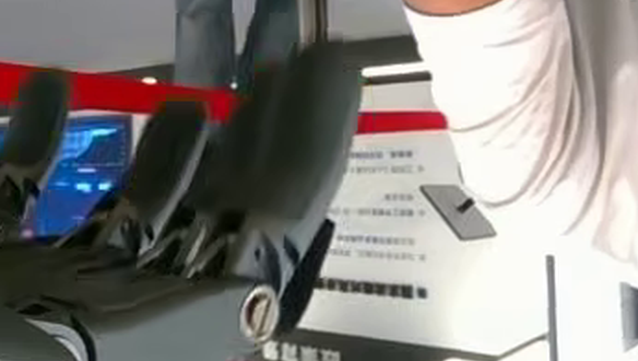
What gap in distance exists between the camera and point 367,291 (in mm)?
5211

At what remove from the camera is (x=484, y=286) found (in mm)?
4930

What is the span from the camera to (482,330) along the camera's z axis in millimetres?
4955

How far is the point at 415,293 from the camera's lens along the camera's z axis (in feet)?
16.711

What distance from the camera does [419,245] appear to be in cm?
506.8

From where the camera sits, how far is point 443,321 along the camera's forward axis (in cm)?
503.8
